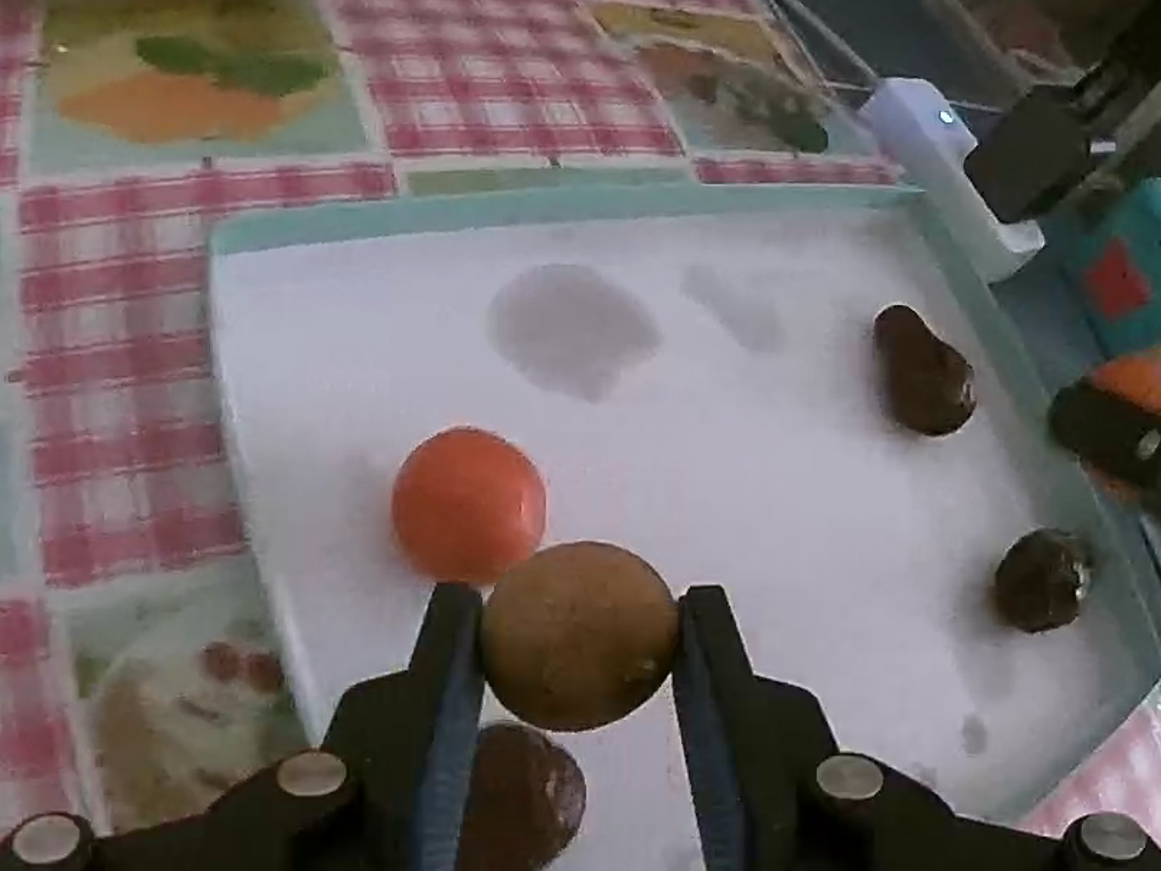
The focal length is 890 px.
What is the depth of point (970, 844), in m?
0.068
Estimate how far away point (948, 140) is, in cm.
41.5
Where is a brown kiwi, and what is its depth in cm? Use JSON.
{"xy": [523, 808], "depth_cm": 17.6}
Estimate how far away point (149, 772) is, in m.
0.174
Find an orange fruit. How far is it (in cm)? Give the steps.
Location: (467, 495)
Opposite edges: (391, 505), (545, 505)
Size in the image = 545 - 391 = 154 px
Real size ≈ 3.7 cm
Depth = focal length * real size / size in the image = 890 * 3.7 / 154 = 21.4 cm
